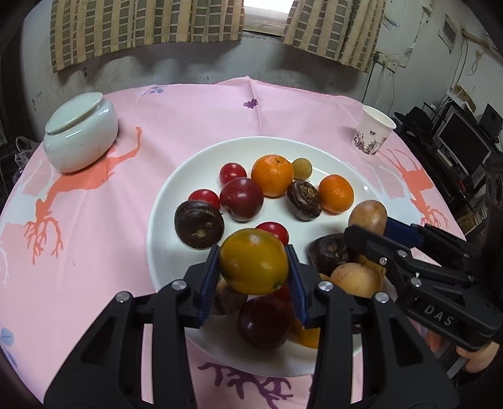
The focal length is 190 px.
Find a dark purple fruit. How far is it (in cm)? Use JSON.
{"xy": [198, 220], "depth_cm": 14.6}
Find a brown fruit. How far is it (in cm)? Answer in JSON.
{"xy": [369, 215], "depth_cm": 13.1}
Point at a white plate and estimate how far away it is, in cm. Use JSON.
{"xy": [168, 256], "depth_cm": 14.4}
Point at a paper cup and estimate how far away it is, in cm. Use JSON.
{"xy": [376, 125], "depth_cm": 25.9}
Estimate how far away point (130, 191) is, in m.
0.19
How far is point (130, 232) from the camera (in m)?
0.16
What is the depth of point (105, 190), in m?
0.18
